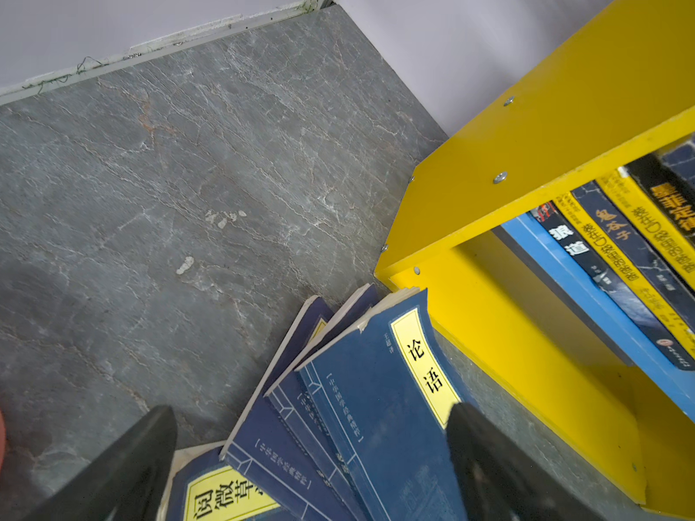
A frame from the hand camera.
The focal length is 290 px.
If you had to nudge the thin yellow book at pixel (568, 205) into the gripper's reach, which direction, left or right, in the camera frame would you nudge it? left
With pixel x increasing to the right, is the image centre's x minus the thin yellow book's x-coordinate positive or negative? negative
